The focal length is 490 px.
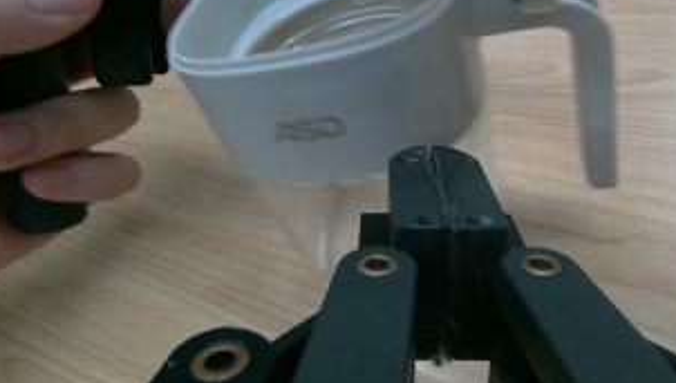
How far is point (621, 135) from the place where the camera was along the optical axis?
0.18m

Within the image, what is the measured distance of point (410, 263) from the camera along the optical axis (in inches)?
2.87

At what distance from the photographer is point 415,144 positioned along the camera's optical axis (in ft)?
0.40

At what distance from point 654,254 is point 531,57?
124 mm

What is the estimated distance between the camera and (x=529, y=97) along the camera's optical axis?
21.7 centimetres

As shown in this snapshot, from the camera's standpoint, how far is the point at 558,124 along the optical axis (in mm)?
200

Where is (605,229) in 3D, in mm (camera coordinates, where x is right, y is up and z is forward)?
(93, -13, 161)

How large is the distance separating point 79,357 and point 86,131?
0.295 ft

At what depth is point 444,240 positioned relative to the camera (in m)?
0.08

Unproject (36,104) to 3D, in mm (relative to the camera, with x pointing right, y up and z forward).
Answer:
(-99, 29, 171)

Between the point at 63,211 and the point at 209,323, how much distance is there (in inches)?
2.69

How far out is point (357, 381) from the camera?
0.05 metres

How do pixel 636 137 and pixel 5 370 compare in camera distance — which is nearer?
pixel 636 137

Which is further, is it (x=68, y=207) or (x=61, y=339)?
(x=61, y=339)

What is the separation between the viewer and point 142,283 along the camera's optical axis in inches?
8.67

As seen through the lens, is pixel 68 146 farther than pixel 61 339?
No
